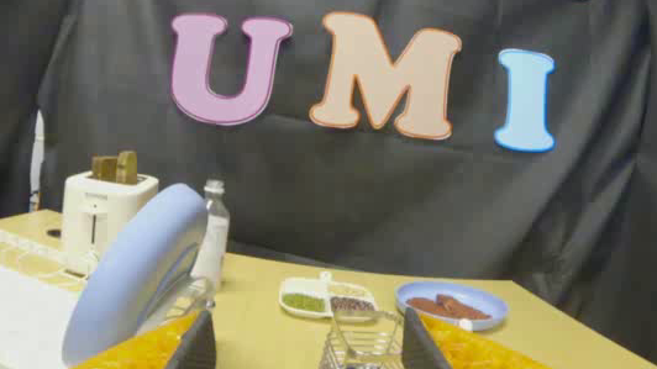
the surface at (x=495, y=219) to the surface at (x=652, y=100) dist: 666 millimetres
distance from camera to the surface at (x=439, y=161): 1029 millimetres
the surface at (x=621, y=284) camera depth: 888 millimetres
estimated 3D distance, the surface at (x=439, y=161) to the surface at (x=621, y=284): 687 millimetres
depth reading for the surface at (x=310, y=96): 990 millimetres
camera-to-surface at (x=652, y=100) distance: 903 millimetres
depth reading for the surface at (x=495, y=219): 1011 millimetres
